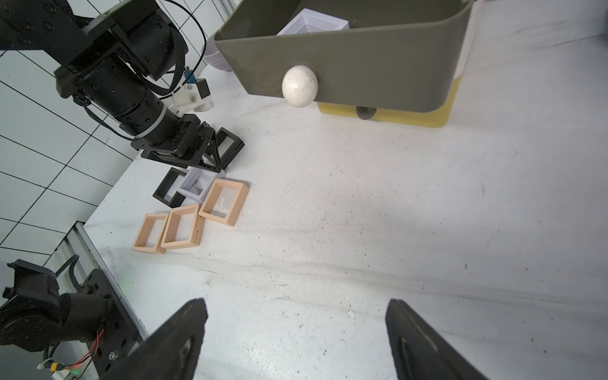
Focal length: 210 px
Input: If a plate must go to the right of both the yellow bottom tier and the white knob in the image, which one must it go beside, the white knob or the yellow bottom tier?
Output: the yellow bottom tier
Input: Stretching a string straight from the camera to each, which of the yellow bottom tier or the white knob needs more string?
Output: the yellow bottom tier
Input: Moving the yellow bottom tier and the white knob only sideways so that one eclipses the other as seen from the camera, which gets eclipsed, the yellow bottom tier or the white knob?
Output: the yellow bottom tier
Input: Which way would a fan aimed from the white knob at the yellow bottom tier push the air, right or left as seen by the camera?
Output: right
